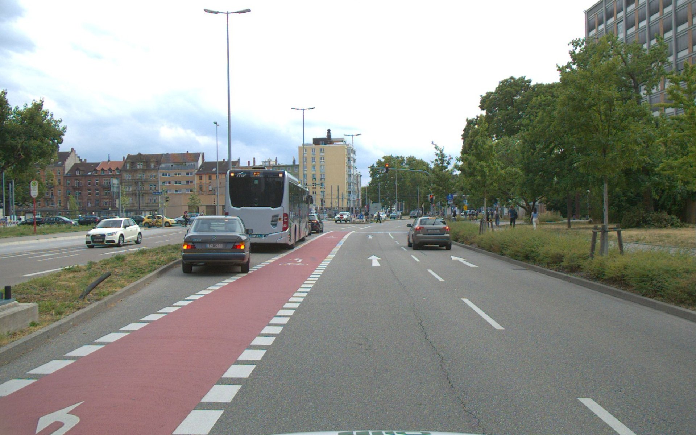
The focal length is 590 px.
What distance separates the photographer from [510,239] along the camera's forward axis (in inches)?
817

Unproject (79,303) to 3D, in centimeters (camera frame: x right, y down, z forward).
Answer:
(-422, 132, 902)

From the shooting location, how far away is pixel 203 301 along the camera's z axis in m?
10.3

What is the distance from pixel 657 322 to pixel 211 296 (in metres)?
7.36

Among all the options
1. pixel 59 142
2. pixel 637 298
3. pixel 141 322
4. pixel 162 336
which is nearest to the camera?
pixel 162 336

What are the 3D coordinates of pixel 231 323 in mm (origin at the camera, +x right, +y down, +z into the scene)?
(-1727, 1479, 8274)

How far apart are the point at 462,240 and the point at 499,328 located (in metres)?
23.5

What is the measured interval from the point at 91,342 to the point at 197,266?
8170 millimetres

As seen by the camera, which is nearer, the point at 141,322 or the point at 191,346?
the point at 191,346

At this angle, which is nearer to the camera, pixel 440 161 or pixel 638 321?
pixel 638 321

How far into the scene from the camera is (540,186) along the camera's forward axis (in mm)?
38540

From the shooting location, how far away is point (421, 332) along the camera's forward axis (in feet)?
25.3

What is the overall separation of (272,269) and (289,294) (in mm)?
5277

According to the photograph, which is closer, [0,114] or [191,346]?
[191,346]

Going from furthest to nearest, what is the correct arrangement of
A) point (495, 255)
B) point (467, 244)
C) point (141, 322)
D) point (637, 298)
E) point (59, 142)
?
point (59, 142)
point (467, 244)
point (495, 255)
point (637, 298)
point (141, 322)

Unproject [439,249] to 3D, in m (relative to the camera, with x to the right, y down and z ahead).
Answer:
(3.87, 1.52, 26.38)

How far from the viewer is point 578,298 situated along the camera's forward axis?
10949 mm

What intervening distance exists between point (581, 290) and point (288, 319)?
6649 millimetres

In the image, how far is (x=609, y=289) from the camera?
465 inches

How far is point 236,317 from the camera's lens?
870 centimetres

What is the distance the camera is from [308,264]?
18235mm

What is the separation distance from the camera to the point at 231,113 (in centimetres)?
3310

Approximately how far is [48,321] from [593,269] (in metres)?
11.1
